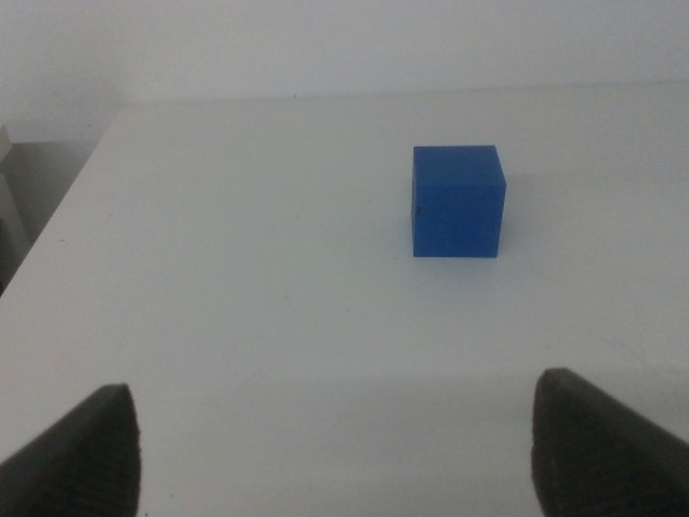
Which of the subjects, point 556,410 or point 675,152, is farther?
point 675,152

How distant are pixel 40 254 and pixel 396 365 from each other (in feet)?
0.770

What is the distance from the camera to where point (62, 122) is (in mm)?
607

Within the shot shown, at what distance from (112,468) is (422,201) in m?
0.276

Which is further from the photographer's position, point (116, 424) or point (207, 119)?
point (207, 119)

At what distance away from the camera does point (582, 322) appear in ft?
1.095

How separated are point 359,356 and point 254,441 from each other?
0.223ft

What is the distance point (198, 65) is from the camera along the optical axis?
1.906ft

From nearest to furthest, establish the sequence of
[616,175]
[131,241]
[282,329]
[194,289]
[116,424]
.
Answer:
[116,424]
[282,329]
[194,289]
[131,241]
[616,175]

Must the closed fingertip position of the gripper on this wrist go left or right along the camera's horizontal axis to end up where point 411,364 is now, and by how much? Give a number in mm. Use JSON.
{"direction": "right", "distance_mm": 32}

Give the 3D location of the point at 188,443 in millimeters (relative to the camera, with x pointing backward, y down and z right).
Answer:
(-273, 78, -66)

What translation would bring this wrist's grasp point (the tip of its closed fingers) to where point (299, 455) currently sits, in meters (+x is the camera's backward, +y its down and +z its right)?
(-0.148, 0.050, -0.018)

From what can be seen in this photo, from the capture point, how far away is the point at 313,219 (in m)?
0.422

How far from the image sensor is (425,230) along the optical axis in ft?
1.219

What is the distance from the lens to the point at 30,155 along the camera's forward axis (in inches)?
24.57

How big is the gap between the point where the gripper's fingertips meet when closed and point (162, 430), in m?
0.183

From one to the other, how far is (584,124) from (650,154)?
0.215 feet

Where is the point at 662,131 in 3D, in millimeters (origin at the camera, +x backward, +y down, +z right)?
(-523, -100, 249)

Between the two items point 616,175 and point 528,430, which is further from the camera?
point 616,175

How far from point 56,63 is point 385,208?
350 mm

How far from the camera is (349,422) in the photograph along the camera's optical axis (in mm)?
281

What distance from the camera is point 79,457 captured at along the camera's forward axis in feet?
0.306

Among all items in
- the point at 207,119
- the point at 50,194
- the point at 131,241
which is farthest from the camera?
the point at 50,194

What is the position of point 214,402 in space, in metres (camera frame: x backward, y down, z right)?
(-0.292, 0.065, -0.059)

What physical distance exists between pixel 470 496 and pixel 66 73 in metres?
0.515

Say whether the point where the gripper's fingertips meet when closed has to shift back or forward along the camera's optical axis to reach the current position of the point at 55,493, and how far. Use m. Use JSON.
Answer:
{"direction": "back", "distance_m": 0.034}

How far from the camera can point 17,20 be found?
0.555 m
